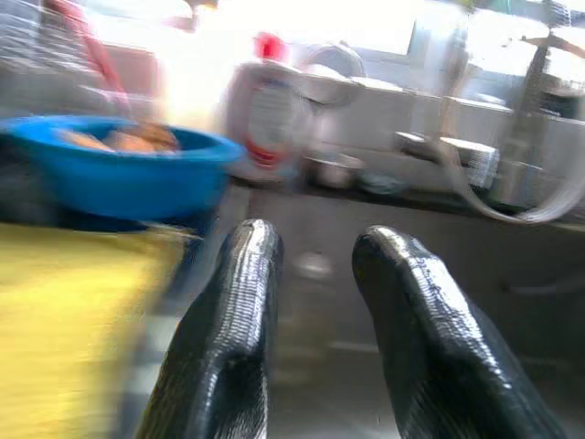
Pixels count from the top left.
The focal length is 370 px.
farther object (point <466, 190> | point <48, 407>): point <466, 190>
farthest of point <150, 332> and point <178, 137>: point <178, 137>
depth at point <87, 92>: 15.8 inches
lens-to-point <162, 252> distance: 9.0 inches
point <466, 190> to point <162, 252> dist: 14.0 inches
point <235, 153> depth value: 12.2 inches
